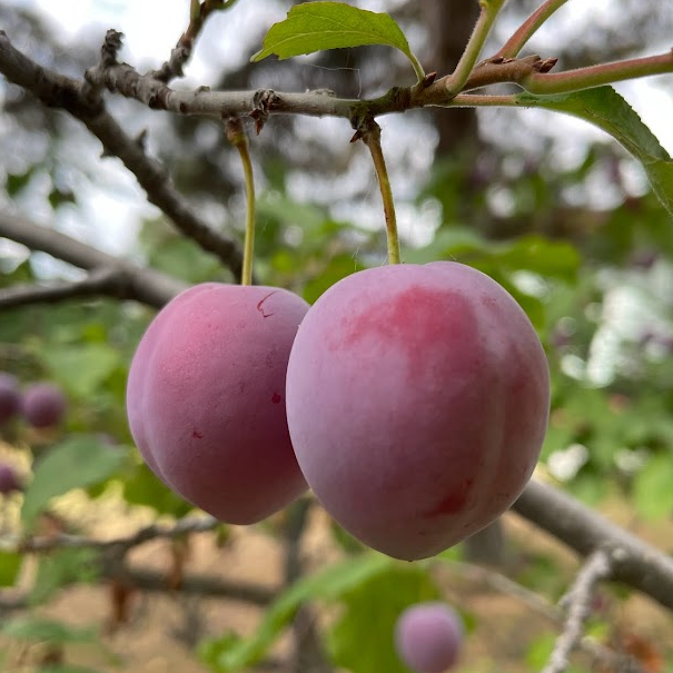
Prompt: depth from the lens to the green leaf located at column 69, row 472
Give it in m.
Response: The depth is 0.437 m.

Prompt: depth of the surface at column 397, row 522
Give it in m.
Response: The depth is 0.251 m.

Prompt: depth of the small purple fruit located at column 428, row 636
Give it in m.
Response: The depth is 0.510 m.

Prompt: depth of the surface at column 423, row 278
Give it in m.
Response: The depth is 0.257 m.

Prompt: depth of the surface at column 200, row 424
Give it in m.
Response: The depth is 0.268 m.

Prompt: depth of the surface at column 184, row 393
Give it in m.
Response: The depth is 0.270 m.

